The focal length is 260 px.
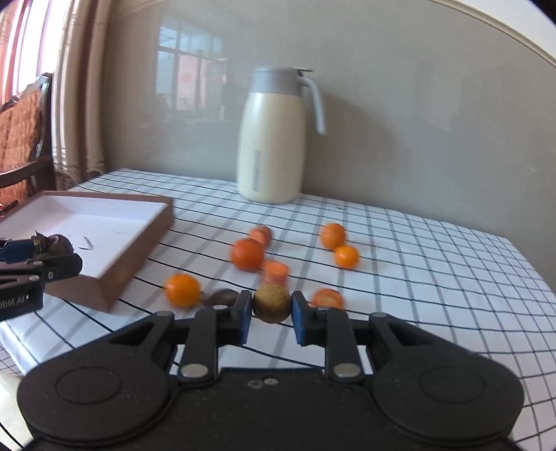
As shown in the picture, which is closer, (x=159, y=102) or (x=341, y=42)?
(x=341, y=42)

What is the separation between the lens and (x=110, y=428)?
0.032m

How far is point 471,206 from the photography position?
0.504 meters

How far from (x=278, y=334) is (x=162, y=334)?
175mm

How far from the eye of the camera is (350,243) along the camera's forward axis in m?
0.404

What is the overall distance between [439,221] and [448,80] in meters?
0.340

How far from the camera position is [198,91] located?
1.889 ft

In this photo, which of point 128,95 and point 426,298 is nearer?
point 426,298

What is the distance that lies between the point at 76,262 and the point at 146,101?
0.656 metres

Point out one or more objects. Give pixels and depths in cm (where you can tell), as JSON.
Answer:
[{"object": "wooden chair", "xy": [24, 139]}, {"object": "small tan round fruit", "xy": [271, 303], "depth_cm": 12.4}]

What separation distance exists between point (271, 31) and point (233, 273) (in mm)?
551

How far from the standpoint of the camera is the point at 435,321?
247 mm

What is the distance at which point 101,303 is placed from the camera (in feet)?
0.703

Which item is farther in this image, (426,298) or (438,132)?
(438,132)

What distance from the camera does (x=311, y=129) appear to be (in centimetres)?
54.7

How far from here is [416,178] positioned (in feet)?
1.722

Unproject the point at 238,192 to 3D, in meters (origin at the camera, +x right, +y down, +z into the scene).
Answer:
(-0.072, -0.094, 0.552)

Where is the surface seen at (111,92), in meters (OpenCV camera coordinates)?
(-0.525, -0.471, 0.631)
